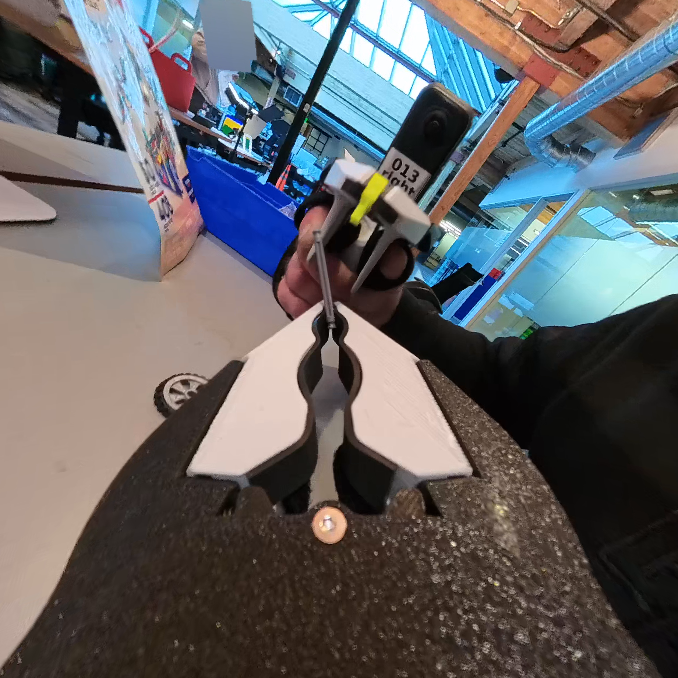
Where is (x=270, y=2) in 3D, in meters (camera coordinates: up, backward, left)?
(5.429, -4.701, 1.105)

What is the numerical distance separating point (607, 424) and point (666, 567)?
0.095 meters

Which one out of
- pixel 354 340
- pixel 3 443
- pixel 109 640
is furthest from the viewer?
pixel 3 443

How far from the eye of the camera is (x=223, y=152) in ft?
9.180

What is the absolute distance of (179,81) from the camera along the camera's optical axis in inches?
81.89

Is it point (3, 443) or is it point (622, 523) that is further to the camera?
point (622, 523)

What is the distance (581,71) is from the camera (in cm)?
304.7

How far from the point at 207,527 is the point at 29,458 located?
164 millimetres

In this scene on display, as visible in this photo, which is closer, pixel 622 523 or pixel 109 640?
pixel 109 640

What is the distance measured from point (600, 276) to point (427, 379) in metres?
3.520

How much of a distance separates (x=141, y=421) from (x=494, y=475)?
206mm

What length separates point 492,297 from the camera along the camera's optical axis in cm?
413.5

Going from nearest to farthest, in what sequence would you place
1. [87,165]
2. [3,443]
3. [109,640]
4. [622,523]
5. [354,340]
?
[109,640], [354,340], [3,443], [622,523], [87,165]

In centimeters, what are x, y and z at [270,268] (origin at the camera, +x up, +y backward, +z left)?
(12.0, -50.1, 11.6)

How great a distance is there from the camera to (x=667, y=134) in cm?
277.5

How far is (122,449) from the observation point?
0.172 metres

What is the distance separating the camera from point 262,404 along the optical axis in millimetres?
80

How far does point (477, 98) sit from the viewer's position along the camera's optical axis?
13.690ft

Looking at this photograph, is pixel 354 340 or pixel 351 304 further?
pixel 351 304

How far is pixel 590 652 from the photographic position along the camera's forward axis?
1.55 inches

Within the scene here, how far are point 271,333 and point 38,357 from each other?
8.23 inches

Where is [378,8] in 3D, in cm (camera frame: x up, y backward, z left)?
(484.5, -428.6, -57.6)

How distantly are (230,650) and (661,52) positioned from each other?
322.8cm
